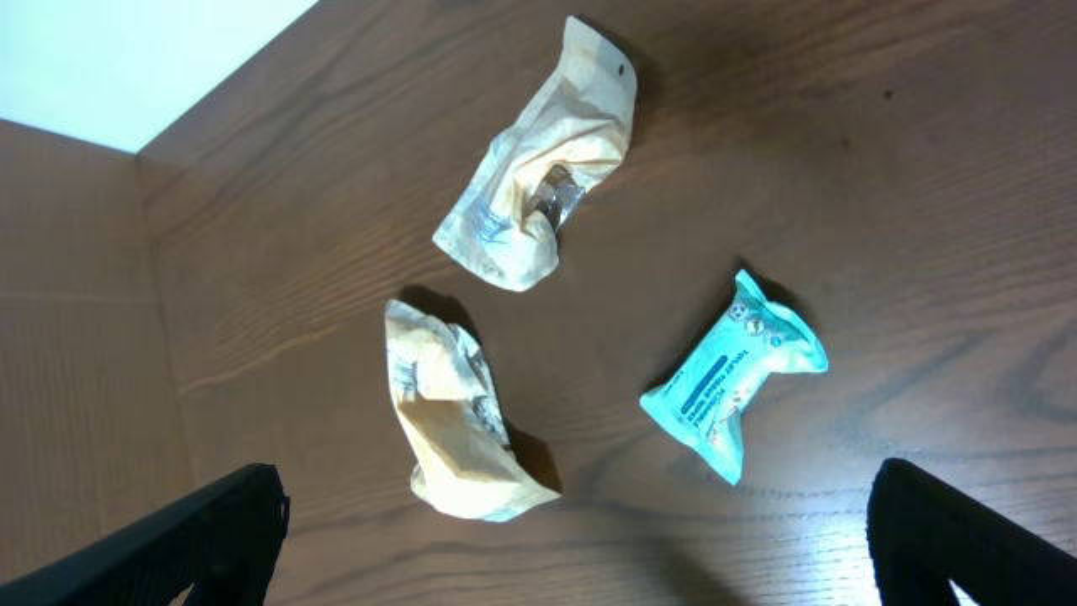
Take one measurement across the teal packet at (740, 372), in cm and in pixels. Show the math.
Real size ≈ 11.4 cm
Edges: (684, 443), (792, 308)
Size in the image = √((792 - 684)² + (443 - 308)²) = 173 px
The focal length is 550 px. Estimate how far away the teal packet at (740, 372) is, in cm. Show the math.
Distance = focal length × real size / size in the image = 550 × 11.4 / 173 = 36.2 cm
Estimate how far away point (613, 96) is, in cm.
40.6
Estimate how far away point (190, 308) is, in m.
0.68
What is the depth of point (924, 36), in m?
0.35
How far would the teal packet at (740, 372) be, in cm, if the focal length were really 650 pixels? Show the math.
Distance = focal length × real size / size in the image = 650 × 11.4 / 173 = 42.8 cm
